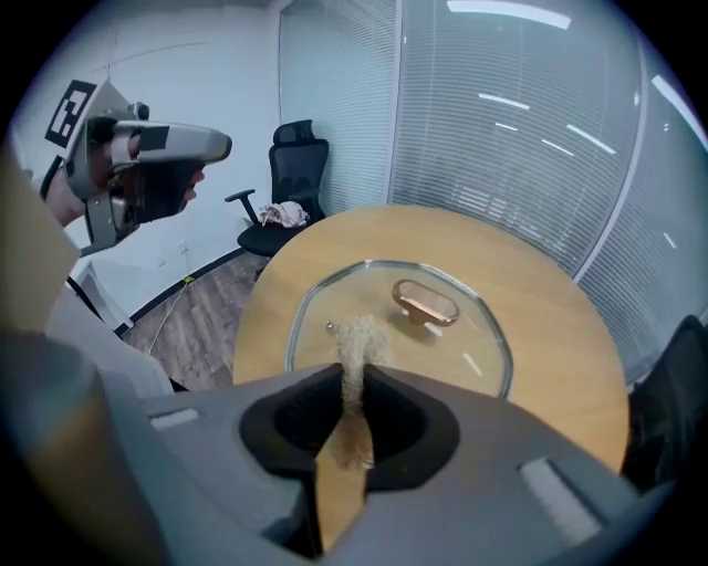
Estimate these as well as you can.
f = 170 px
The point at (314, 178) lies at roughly 107 cm from the camera.
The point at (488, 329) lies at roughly 22 cm from the camera.
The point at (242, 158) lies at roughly 121 cm from the camera.
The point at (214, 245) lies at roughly 141 cm from the camera.
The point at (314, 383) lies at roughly 8 cm from the camera.
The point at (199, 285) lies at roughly 128 cm from the camera.
